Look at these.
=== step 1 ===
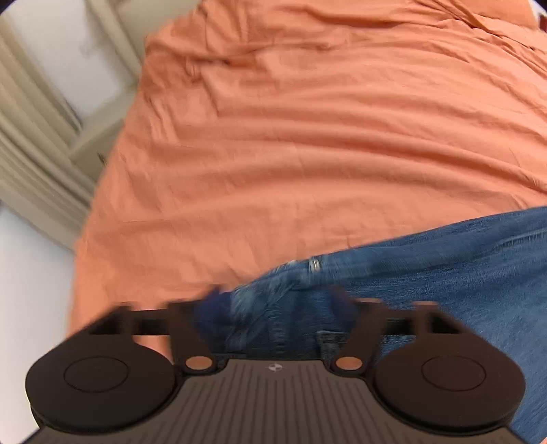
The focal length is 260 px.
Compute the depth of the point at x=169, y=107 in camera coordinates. approx. 50.0 centimetres
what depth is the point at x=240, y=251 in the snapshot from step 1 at approx. 26.7 centimetres
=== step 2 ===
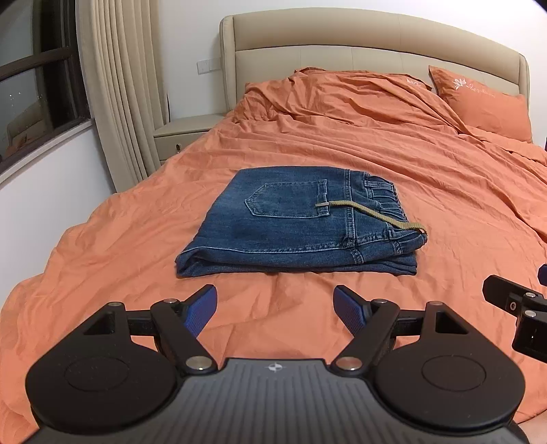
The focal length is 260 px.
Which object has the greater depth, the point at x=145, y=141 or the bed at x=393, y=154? the point at x=145, y=141
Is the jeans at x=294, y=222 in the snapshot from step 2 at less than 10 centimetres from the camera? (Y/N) N
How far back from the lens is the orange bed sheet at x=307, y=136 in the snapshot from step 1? approx. 30.7 centimetres
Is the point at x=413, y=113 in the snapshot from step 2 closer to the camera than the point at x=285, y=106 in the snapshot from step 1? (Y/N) N
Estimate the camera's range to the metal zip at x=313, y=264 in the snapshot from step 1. approx. 21.4 centimetres
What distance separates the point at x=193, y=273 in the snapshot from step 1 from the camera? approx. 27.0 centimetres
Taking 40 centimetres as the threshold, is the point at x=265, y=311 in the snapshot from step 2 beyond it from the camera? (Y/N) N
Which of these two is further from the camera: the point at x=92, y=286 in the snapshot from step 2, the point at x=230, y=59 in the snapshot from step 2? the point at x=230, y=59 in the snapshot from step 2
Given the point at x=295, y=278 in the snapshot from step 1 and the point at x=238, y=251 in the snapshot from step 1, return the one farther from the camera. the point at x=238, y=251 in the snapshot from step 1
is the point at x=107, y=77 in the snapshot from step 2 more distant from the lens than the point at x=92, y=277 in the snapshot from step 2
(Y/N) Y
